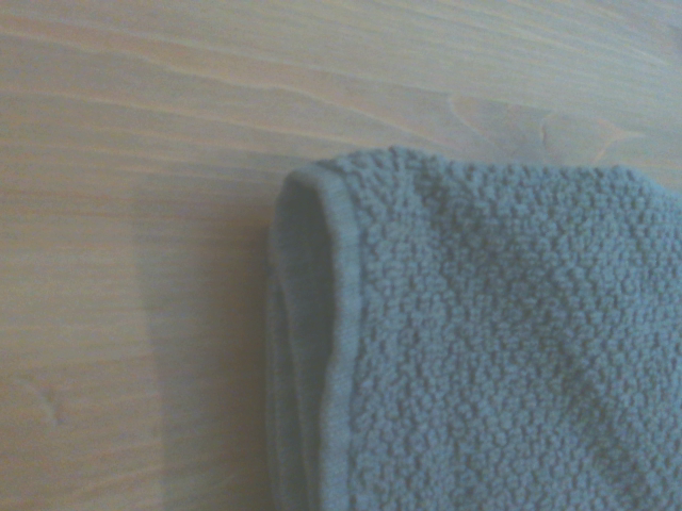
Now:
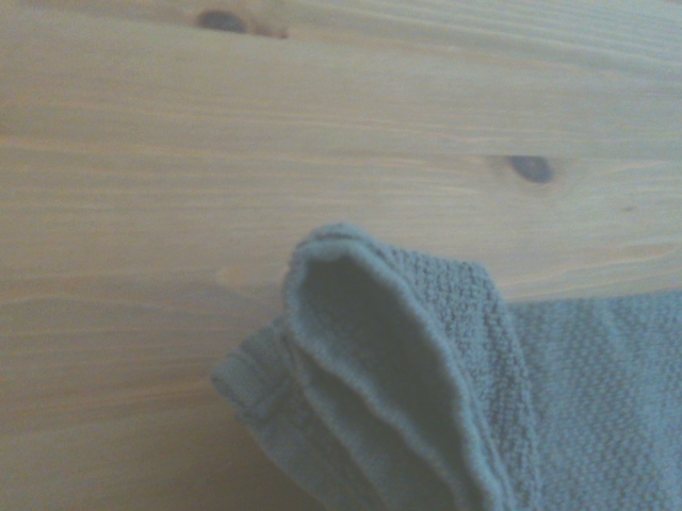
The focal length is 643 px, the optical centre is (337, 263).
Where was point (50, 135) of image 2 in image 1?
out of view
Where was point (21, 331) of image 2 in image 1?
[259, 125]
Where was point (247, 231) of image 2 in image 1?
[473, 54]
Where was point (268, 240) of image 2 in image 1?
[491, 68]
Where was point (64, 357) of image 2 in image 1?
[303, 164]
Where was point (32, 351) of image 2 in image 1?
[271, 151]
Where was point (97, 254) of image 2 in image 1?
[333, 47]
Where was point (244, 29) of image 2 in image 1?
out of view
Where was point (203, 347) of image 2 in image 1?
hidden
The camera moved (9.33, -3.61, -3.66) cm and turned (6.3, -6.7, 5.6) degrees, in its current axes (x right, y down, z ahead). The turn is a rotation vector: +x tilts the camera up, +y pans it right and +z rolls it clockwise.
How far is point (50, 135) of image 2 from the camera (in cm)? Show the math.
Same point in image 1: out of view, so can't triangulate
Estimated depth ≈ 21.7 cm
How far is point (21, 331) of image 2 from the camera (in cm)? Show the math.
Same point in image 1: (259, 125)
Lens distortion: small
Without the rotation = (259, 125) rotated by (-6.3, 6.7, -5.6) degrees = (326, 203)
Shift in x = 326 − 21 = 305 px
Pixels from centre = 326 − 337 = -11 px
Depth = (focal length × move right − pixels from centre × move ahead) ÷ shift = (643 × 9.33 − (-11) × (-3.66)) ÷ 305 = (5999.19 − 40.26) ÷ 305 = 5958.93 ÷ 305 = 19.5 cm
